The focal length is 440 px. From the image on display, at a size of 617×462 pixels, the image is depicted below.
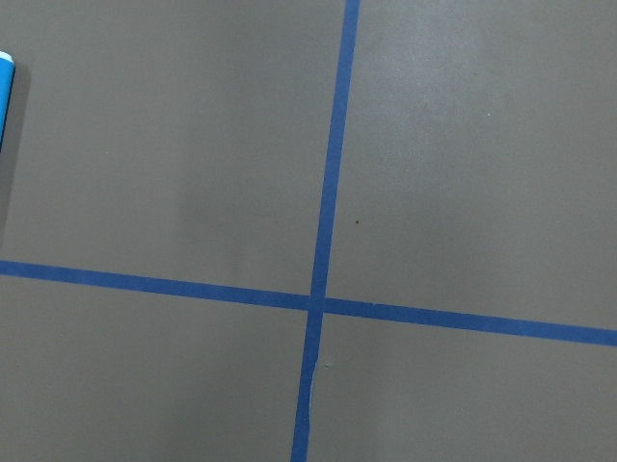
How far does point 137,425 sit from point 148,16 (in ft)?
0.95

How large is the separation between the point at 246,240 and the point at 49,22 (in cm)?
22.6

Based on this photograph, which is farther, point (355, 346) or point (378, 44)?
point (378, 44)

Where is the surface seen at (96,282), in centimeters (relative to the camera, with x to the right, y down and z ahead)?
(-14.7, 3.7, 30.8)

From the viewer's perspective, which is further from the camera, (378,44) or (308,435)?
(378,44)

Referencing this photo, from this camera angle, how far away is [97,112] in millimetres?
323

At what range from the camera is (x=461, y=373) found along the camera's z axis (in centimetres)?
28.5

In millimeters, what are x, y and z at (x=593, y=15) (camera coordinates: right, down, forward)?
(198, -149, 307)

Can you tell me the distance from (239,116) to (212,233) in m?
0.09

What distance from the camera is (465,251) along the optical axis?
29.4 centimetres

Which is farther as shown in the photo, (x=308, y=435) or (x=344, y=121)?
(x=344, y=121)

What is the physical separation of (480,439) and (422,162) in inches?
7.19

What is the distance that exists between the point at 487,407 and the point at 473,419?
11mm

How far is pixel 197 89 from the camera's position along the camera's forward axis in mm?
320

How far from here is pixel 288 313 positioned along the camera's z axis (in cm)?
29.6

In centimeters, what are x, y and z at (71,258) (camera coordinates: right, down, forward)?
(-16.6, 2.0, 31.1)

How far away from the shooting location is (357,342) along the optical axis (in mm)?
291

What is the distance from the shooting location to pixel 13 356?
0.30 m

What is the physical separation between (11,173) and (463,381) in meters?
0.35

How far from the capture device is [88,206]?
315 millimetres

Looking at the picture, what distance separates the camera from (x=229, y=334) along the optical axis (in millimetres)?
297
